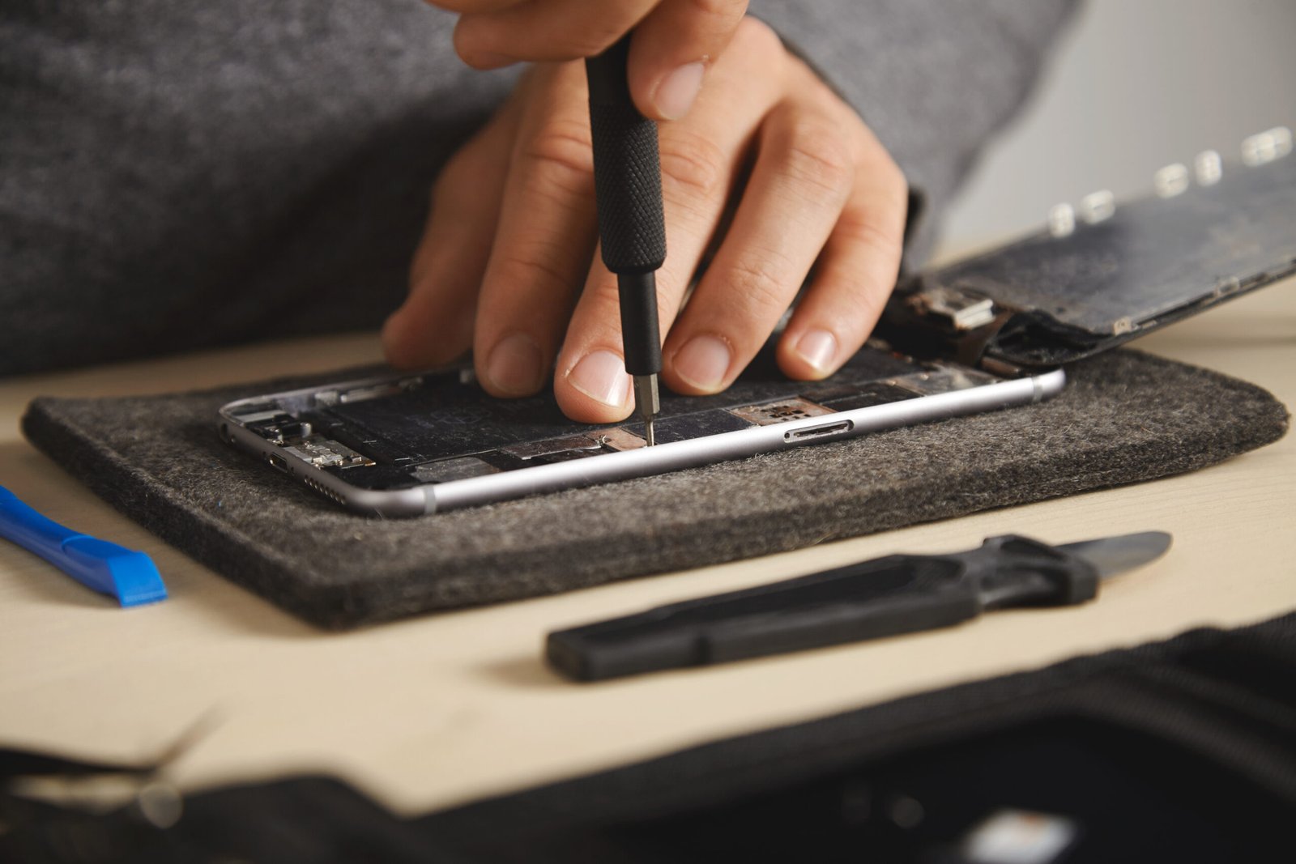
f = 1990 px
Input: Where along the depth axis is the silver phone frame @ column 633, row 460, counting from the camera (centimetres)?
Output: 32.8 cm
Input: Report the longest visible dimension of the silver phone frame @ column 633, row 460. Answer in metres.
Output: 0.138 m
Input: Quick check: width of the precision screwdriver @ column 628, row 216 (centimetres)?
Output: 1.0 cm
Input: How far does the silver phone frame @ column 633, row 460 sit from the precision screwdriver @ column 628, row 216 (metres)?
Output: 0.043 m
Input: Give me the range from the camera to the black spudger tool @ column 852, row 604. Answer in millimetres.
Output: 283 mm
